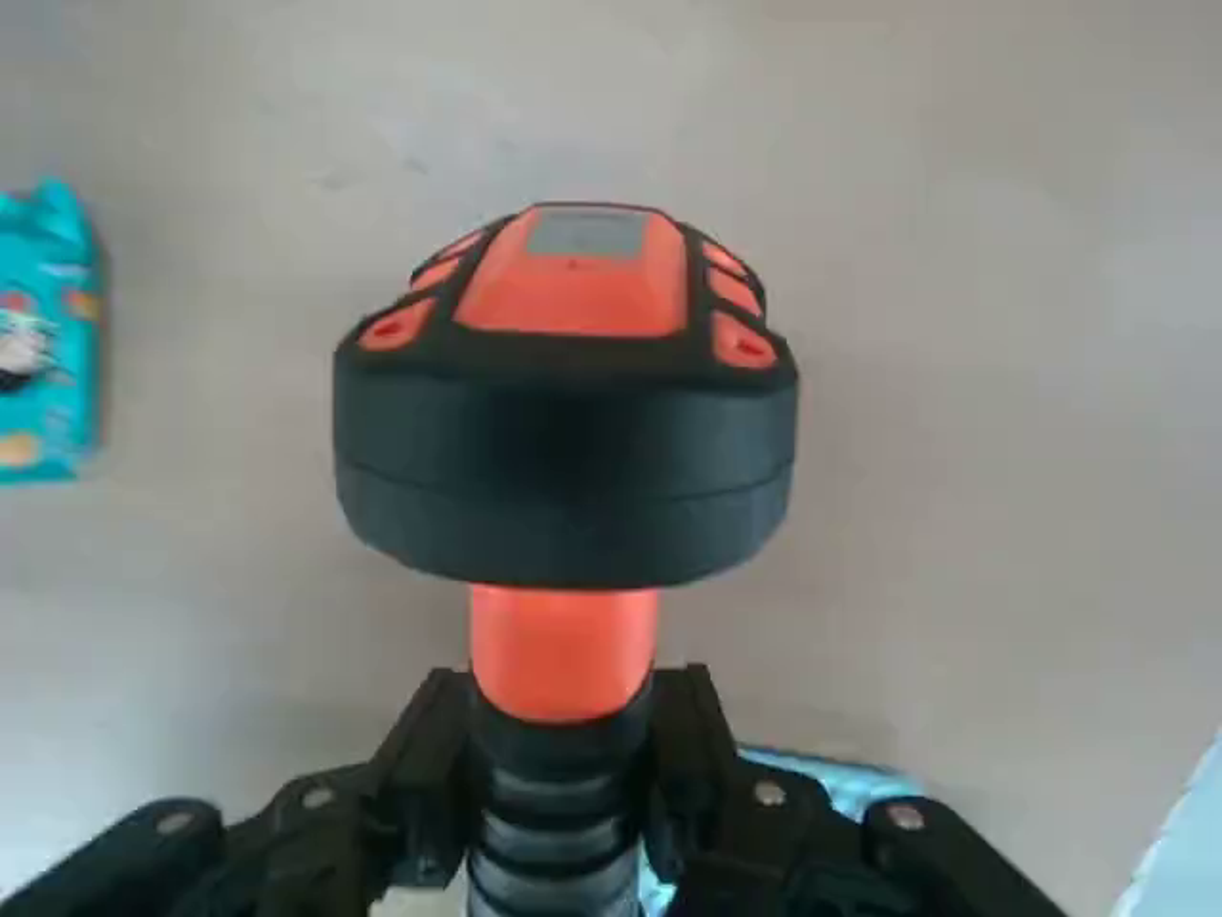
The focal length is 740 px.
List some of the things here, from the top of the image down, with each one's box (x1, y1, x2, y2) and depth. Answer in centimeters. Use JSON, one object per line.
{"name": "pale blue object", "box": [0, 180, 103, 483], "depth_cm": 29.2}
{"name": "pale blue object", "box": [640, 749, 922, 917], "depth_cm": 42.3}

